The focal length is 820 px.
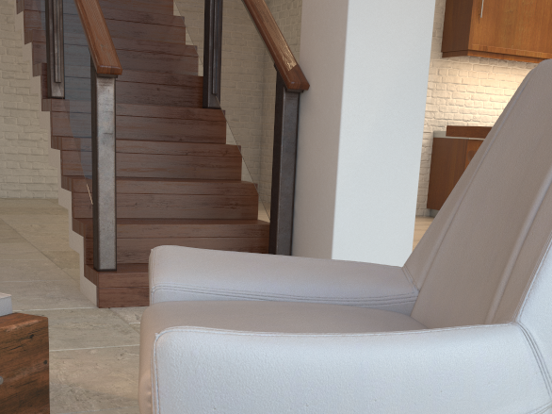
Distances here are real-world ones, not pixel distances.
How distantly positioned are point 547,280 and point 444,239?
1.61 feet

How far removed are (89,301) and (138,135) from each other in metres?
1.22

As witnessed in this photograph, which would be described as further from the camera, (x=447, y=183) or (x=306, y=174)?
(x=447, y=183)

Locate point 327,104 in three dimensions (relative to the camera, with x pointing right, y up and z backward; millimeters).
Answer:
(235, 455, -3897)

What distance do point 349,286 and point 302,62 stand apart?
7.53 ft

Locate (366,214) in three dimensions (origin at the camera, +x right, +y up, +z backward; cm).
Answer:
(42, -4, -389)

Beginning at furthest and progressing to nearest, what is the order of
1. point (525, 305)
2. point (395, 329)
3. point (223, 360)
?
1. point (395, 329)
2. point (525, 305)
3. point (223, 360)

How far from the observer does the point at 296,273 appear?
2.03 m

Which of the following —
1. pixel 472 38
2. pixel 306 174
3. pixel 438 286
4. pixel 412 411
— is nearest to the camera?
pixel 412 411

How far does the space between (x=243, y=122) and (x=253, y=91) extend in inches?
7.7

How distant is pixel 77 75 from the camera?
4189mm

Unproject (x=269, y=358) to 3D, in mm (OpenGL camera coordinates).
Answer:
(-9, -219, -1185)

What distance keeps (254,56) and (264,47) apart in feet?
0.39

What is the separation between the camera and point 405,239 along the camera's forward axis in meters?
4.00

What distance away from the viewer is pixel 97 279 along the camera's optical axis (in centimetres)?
375

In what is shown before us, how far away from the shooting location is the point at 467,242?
181 cm

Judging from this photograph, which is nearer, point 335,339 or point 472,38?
point 335,339

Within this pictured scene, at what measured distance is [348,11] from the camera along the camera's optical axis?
3.75 meters

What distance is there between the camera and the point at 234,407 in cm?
118

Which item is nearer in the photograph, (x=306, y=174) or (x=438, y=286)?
(x=438, y=286)

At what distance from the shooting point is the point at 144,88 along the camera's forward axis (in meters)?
5.03

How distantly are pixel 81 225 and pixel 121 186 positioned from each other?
0.35 meters

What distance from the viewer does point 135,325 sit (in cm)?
344
